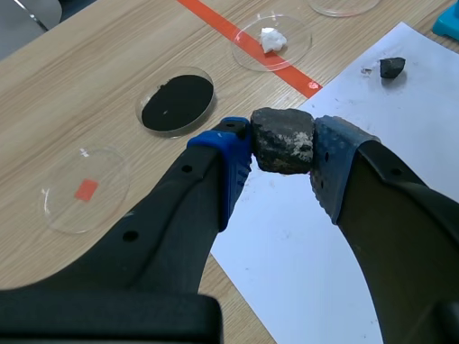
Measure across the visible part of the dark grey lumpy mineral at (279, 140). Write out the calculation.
Actual span ≈ 2.4 cm
Edges: (252, 140), (313, 140)
Span in the image = 313 - 252 = 61 px
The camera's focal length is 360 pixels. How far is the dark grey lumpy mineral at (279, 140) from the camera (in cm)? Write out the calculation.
Depth = focal length × actual span / span in the image = 360 × 2.4 / 61 = 14.2 cm
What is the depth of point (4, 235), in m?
0.330
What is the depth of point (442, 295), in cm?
7.8
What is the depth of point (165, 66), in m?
0.414
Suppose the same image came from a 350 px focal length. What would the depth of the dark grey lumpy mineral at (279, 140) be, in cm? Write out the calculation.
Depth = focal length × actual span / span in the image = 350 × 2.4 / 61 = 13.8 cm
